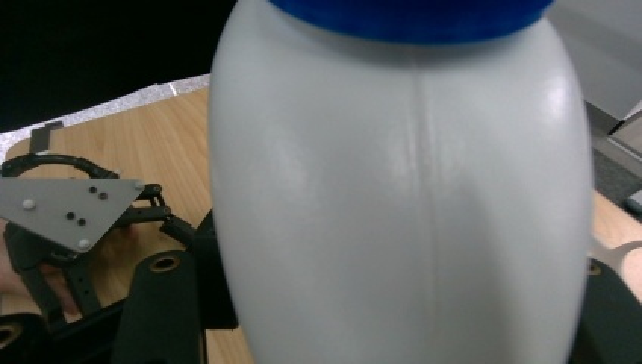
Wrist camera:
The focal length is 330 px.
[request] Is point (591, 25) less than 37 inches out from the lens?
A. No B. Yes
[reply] A.
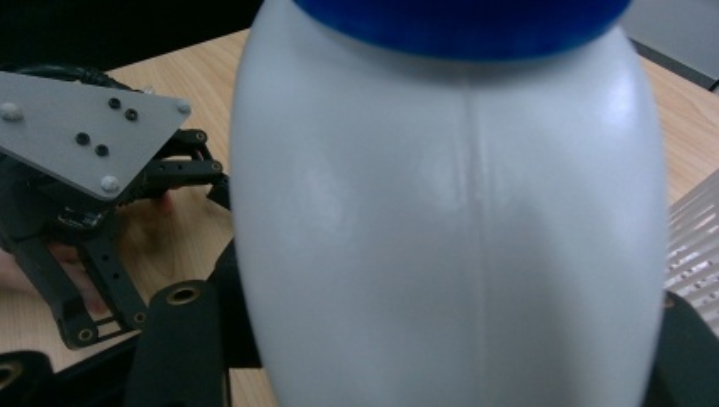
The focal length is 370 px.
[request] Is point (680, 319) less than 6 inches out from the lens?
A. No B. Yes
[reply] B.
